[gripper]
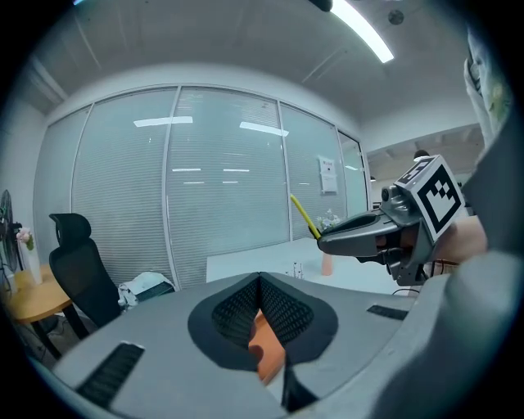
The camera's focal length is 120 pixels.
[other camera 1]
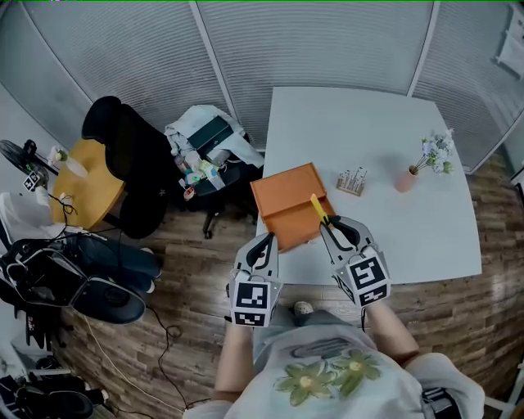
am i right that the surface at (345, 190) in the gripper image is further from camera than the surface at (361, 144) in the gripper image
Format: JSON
{"answer": false}

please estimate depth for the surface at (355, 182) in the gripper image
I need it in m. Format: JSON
{"answer_m": 1.92}

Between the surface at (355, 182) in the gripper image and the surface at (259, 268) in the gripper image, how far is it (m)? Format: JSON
{"answer_m": 2.24}

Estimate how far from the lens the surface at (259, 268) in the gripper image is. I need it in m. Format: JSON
{"answer_m": 0.71}

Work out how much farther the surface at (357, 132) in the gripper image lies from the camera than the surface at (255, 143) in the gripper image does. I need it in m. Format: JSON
{"answer_m": 1.02}

